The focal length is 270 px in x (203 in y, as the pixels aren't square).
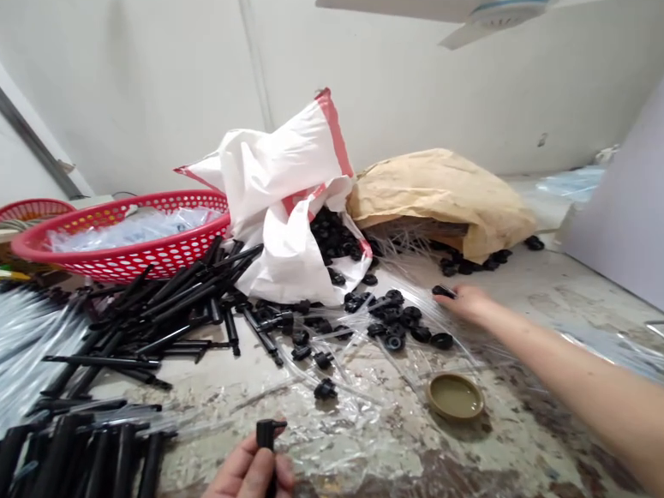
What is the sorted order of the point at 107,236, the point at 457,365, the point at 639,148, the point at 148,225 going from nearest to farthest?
the point at 457,365 → the point at 639,148 → the point at 107,236 → the point at 148,225

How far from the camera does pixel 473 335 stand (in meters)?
0.417

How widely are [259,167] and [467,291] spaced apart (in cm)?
45.9

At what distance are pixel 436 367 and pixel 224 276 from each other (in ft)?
1.266

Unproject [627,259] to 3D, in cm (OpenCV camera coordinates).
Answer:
(56.2, 2.6, 53.3)

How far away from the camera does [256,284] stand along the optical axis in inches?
18.34

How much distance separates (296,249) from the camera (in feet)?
1.291

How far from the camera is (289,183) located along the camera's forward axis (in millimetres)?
504

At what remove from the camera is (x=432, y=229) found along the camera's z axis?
0.662 meters

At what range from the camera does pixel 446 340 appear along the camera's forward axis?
0.403 meters

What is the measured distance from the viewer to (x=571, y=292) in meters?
0.509

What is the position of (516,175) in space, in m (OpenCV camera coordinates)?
(0.909, -0.484, 1.356)

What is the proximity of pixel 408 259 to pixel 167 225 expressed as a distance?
0.596 m

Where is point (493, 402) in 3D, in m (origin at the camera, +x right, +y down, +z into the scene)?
(0.190, 0.239, 0.332)

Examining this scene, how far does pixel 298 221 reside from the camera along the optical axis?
41.2cm

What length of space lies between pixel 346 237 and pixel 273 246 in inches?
8.74

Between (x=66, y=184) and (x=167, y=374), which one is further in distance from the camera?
(x=66, y=184)

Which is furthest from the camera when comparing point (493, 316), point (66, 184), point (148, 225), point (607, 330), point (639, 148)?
point (66, 184)

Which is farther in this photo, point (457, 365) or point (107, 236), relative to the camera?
point (107, 236)

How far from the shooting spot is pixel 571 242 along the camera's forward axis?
0.615 meters

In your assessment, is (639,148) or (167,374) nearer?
(167,374)

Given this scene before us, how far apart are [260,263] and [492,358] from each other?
39.7 cm

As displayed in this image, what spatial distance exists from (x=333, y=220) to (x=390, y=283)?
0.229 m
